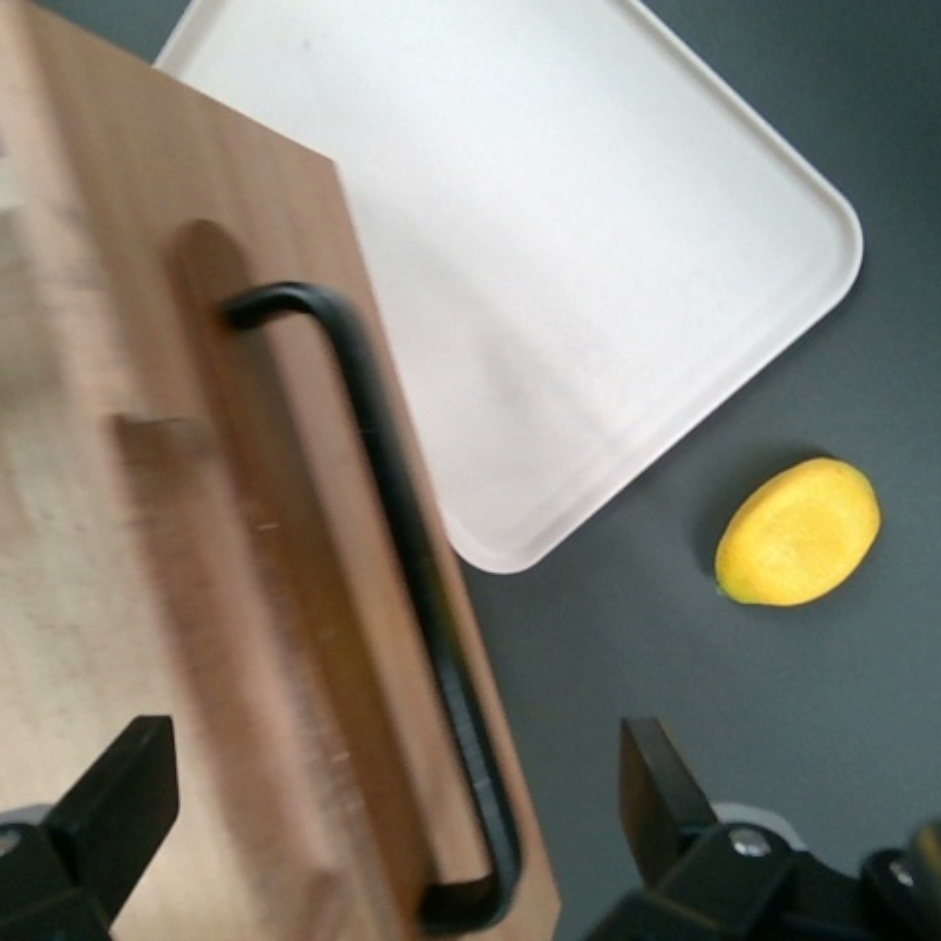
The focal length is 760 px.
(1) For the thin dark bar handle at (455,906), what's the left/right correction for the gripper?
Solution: Right 1.5 cm.
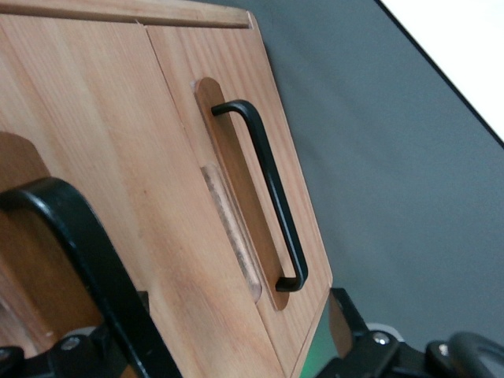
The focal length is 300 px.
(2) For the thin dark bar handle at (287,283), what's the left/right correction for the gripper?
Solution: Right 3.7 cm.
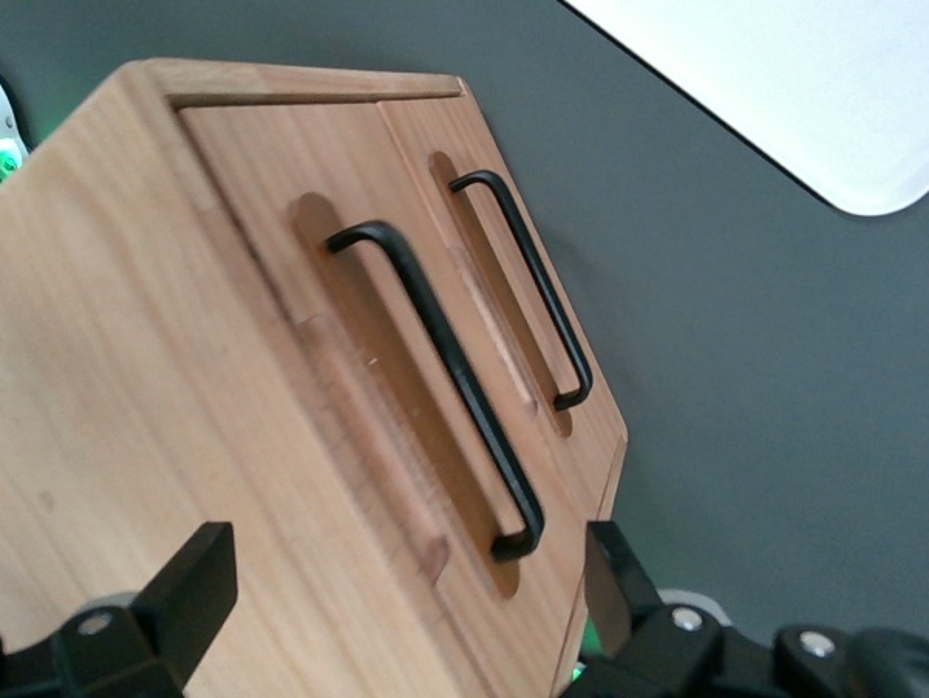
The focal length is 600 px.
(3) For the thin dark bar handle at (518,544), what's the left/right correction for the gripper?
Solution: Right 4.4 cm.
